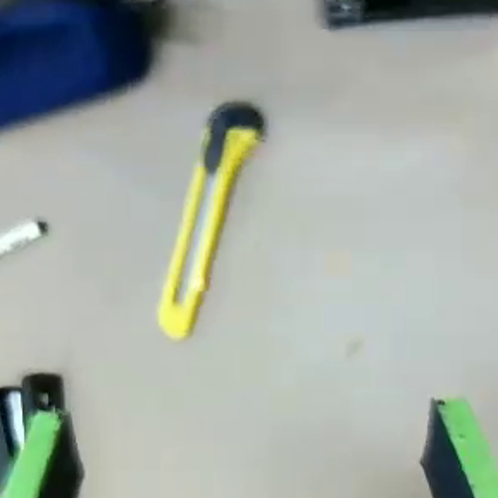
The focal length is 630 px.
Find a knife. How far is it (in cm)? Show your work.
Position in the image: (205, 221)
Endpoints: (162, 329), (245, 103)
Size in the image = √((245 - 162)² + (329 - 103)²) = 241 px
Real size ≈ 14.8 cm
Distance = focal length × real size / size in the image = 630 × 14.8 / 241 = 38.7 cm
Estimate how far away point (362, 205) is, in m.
0.345
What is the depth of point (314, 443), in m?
0.336
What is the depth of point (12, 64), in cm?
42.7
